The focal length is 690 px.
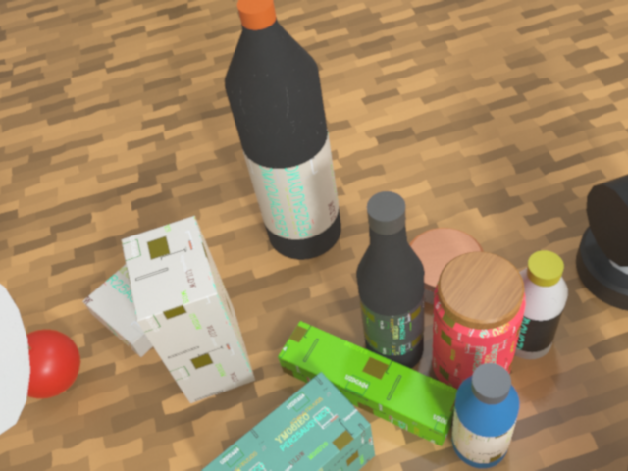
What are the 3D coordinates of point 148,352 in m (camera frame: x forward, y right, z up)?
(0.747, -0.177, -0.126)

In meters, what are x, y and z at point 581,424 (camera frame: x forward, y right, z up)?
(0.642, 0.251, -0.177)

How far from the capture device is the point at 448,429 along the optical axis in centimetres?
65.0

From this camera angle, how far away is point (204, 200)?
0.87 meters

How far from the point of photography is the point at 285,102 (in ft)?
2.00

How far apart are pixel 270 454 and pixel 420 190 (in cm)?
38.5

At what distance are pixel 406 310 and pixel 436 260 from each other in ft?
0.47

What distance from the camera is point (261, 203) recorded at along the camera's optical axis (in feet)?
2.43

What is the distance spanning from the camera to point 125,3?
115.1 cm

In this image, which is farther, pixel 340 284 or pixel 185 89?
pixel 185 89

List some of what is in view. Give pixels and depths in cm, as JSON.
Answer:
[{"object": "bottle", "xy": [284, 133], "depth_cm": 63.6}, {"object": "box", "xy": [186, 309], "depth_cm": 58.2}]

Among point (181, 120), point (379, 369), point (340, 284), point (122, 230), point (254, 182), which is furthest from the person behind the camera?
point (181, 120)

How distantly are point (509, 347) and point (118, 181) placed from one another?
550 millimetres

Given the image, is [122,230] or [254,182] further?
[122,230]

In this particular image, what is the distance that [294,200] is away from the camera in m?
0.71

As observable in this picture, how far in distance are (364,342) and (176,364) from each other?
0.20 meters

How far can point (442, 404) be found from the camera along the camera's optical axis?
633 millimetres

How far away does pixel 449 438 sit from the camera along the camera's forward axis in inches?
25.60
